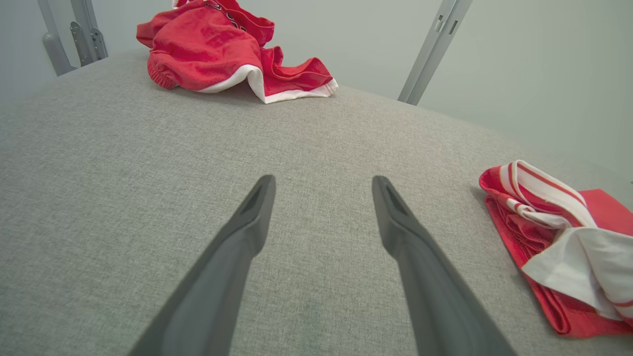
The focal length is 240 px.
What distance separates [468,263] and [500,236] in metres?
0.059

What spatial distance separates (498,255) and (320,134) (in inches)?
8.35

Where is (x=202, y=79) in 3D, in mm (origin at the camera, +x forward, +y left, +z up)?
(267, 129, 101)

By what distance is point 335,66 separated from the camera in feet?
2.412

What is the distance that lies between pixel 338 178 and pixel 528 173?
0.178 metres

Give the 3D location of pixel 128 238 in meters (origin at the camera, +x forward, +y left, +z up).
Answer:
(0.160, 0.129, -0.047)

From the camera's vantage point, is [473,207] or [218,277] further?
[473,207]

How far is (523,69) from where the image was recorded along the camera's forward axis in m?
0.691

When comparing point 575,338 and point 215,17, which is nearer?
point 575,338

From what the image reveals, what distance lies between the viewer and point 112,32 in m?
0.724

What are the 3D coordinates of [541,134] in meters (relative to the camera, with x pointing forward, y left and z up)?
(0.807, -0.773, 0.122)

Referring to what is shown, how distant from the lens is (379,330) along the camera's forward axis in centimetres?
15.7

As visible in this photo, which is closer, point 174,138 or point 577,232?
point 577,232

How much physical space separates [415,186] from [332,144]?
10.0 centimetres

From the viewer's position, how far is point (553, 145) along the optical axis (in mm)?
825

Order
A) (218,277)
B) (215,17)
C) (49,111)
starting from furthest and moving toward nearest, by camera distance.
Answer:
1. (215,17)
2. (49,111)
3. (218,277)

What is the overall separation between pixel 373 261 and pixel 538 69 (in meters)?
0.869

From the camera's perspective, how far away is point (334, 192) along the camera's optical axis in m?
0.223

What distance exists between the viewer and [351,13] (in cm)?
64.4

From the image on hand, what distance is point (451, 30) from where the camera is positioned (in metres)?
0.653

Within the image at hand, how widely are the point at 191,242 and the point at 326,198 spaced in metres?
0.112

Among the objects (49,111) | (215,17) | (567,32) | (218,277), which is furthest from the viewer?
(567,32)

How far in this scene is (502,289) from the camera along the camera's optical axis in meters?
0.191
